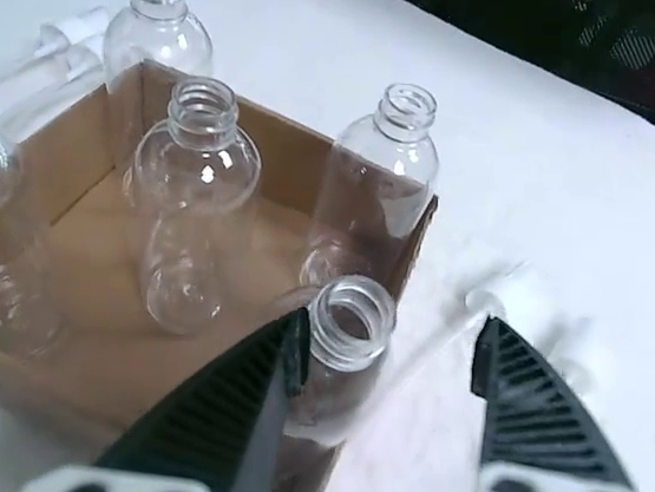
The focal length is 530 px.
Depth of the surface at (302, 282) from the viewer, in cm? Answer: 25.7 cm
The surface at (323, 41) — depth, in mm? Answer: 394 mm
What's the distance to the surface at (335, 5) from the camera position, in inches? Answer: 16.9 in
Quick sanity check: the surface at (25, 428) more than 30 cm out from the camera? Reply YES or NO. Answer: NO
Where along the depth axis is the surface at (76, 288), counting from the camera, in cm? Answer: 23.9 cm
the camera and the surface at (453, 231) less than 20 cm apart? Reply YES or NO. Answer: NO
